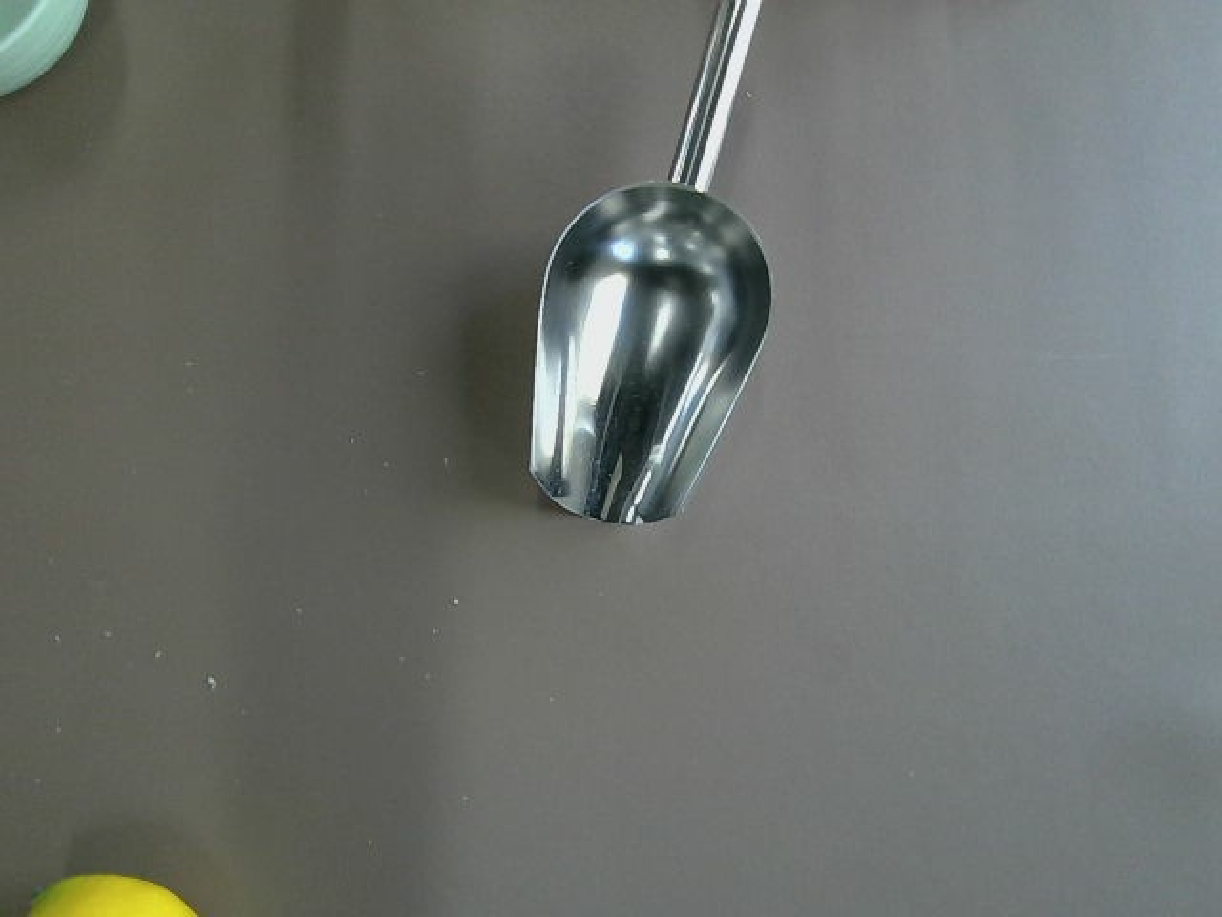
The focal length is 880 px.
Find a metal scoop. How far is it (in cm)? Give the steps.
Position in the image: (655, 285)
Opposite edges: (558, 244), (767, 272)
Size in the image = √((767 − 558)² + (272 − 244)²) = 211 px
Actual size ≈ 8.8 cm
Depth = focal length × actual size ÷ size in the image = 880 × 8.8 ÷ 211 = 36.7 cm
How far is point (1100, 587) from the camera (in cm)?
40.5
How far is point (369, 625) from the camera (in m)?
0.395
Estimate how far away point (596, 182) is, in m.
0.414
